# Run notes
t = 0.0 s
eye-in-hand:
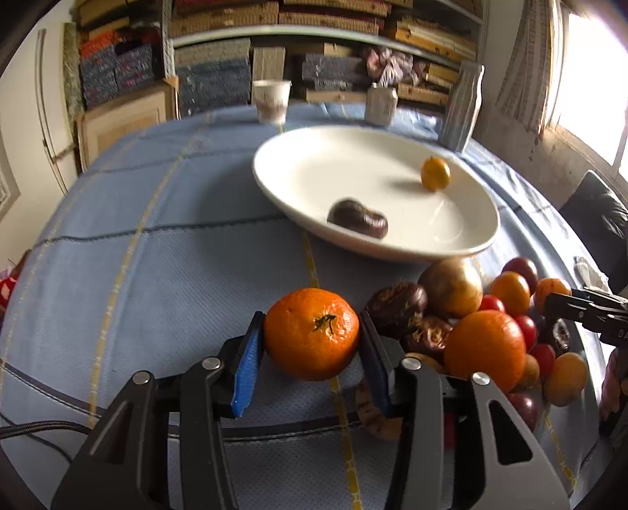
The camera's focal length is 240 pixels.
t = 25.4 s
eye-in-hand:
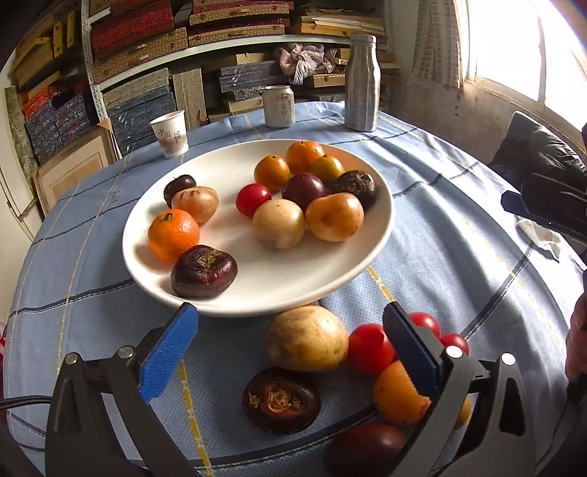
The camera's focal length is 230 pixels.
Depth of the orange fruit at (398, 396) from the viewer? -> 8.4 centimetres.
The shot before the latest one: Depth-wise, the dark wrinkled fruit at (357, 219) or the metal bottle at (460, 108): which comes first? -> The dark wrinkled fruit.
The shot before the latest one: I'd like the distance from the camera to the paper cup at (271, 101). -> 37.0 centimetres.
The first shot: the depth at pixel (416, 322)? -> 11.4 centimetres.
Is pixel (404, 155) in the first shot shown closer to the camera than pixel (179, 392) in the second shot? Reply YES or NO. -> NO.
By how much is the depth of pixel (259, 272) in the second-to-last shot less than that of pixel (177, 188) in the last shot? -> 3.5 centimetres.
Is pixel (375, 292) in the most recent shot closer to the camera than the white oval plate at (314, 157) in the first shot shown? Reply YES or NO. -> YES.
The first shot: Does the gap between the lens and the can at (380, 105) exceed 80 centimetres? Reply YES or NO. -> NO.
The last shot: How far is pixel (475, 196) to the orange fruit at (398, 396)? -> 29.7 centimetres.
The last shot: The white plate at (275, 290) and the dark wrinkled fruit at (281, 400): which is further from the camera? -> The white plate.
